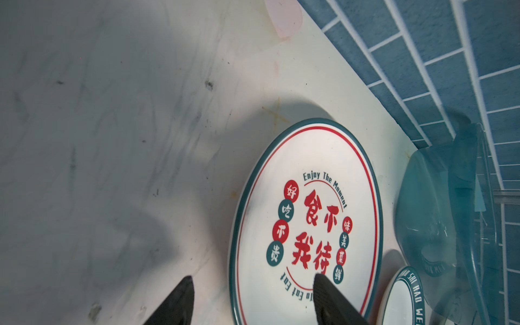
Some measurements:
### Quick one: lateral offset from the jaws to the white plate at (313, 178)? Roughly is fine.
Right by 0.06 m

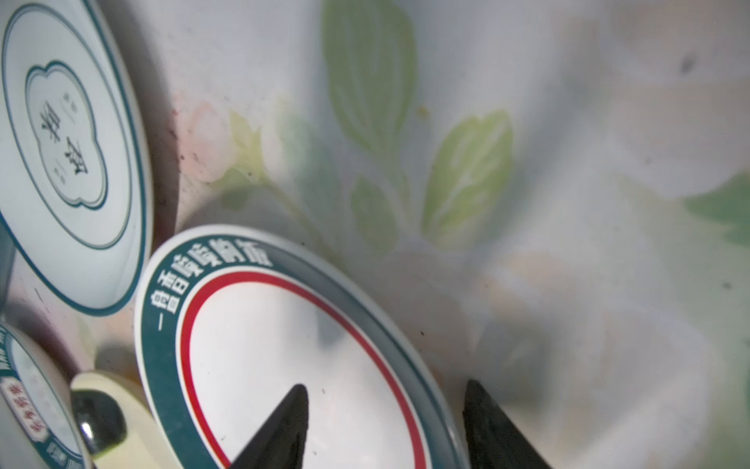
### Quick one: lateral offset from the jaws to the white plate at (76, 201)? Roughly is fine.
Left by 0.18 m

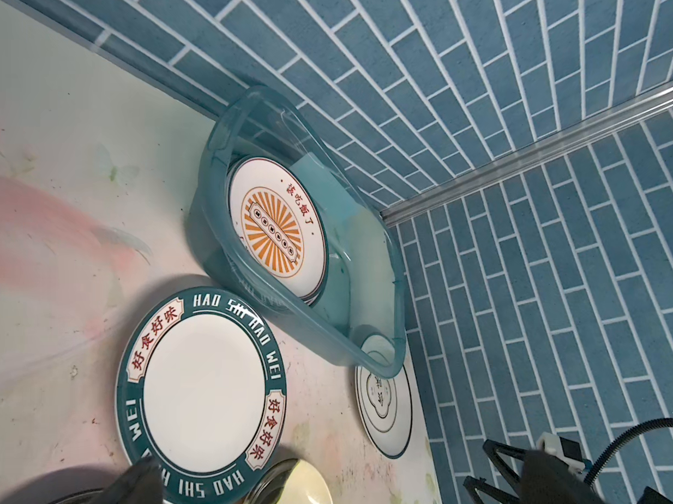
### Quick one: lateral offset from the jaws to the lettered plate at (199, 393)? Roughly is fine.
Left by 0.13 m

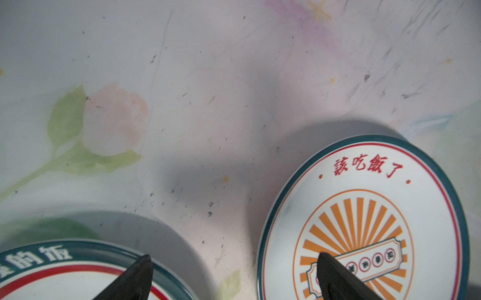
### Quick one: lateral offset from the jaws to the teal-and-red-rimmed plate at (62, 269)? Roughly is fine.
Left by 0.10 m

